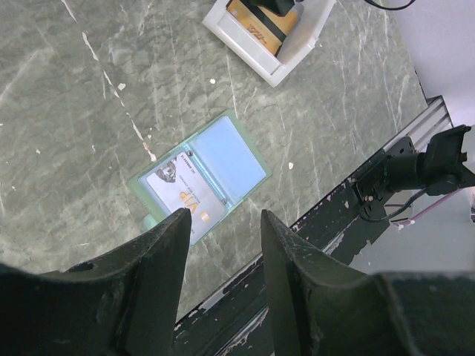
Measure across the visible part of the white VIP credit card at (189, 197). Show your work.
True size ≈ 9.2 cm
Edge pixels: (163, 163), (212, 227)
Size in the image = sqrt((212 - 163)^2 + (227 - 163)^2) = 81 px
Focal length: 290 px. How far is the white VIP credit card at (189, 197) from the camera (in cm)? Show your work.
Distance from the camera = focal length * true size / size in the image = 290 * 9.2 / 81 = 32.9 cm
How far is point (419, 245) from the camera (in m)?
0.57
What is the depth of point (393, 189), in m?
0.51
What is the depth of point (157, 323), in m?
0.10
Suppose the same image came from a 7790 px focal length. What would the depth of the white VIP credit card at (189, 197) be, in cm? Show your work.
Distance from the camera = focal length * true size / size in the image = 7790 * 9.2 / 81 = 884.8 cm
